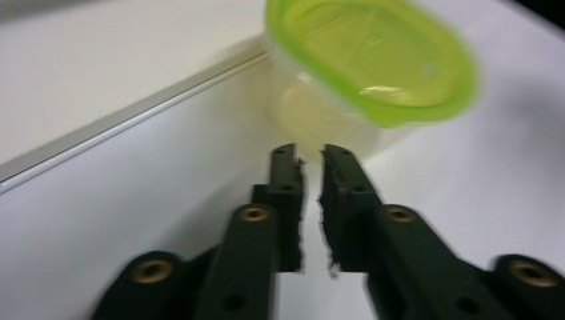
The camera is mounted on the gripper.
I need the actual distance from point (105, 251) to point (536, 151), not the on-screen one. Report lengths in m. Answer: 0.273 m
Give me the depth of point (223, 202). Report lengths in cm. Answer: 13.1 cm
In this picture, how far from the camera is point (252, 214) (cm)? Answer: 7.3 cm
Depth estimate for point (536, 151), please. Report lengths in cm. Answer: 20.8 cm
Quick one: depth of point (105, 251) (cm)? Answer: 11.0 cm
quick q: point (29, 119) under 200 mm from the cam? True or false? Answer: true
